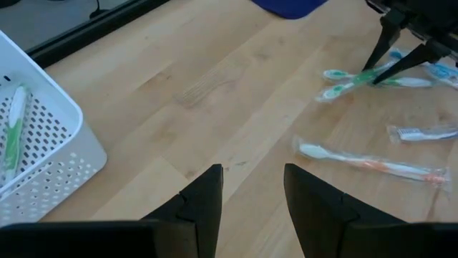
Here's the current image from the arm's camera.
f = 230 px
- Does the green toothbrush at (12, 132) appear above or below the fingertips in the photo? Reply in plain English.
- The green toothbrush at (12, 132) appears above the fingertips in the photo.
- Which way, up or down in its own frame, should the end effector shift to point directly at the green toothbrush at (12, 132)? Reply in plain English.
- Move the gripper down.
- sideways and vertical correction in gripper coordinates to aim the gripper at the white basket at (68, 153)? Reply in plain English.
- It's 0.143 m to the left and 0.026 m down in the gripper's frame.
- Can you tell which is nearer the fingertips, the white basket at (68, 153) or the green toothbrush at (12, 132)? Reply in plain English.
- It's the white basket.
